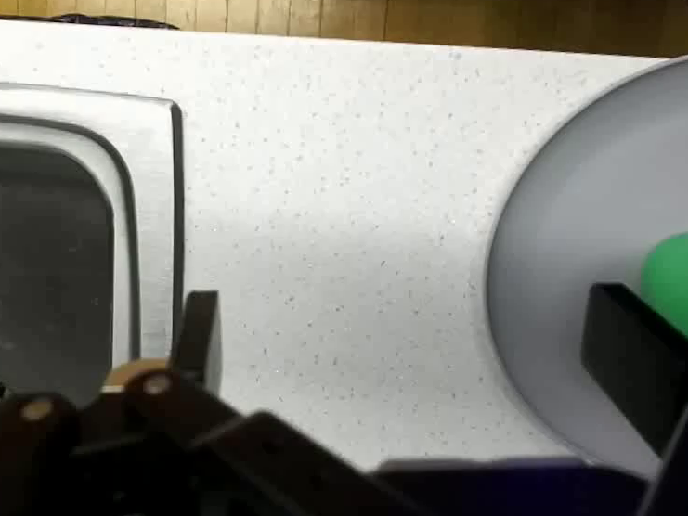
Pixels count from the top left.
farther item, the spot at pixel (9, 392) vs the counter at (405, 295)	The spot at pixel (9, 392).
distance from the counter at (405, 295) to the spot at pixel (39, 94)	10.7 inches.
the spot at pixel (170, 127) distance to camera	16.6 inches.
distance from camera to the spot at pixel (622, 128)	16.1 inches.
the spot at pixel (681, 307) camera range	14.2 inches.
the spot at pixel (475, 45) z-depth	48.9 inches.
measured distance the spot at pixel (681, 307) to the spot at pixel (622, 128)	4.4 inches.
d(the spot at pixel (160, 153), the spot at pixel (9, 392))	15.9 inches.
